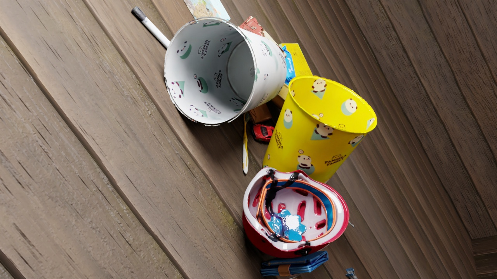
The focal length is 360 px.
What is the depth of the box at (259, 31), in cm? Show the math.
Edge pixels: (240, 24), (286, 55)
True span ≈ 17.2 cm
Span in the image = √((286 − 240)² + (55 − 24)²) = 55 px
Distance from the camera = focal length × true span / span in the image = 360 × 17.2 / 55 = 112.6 cm
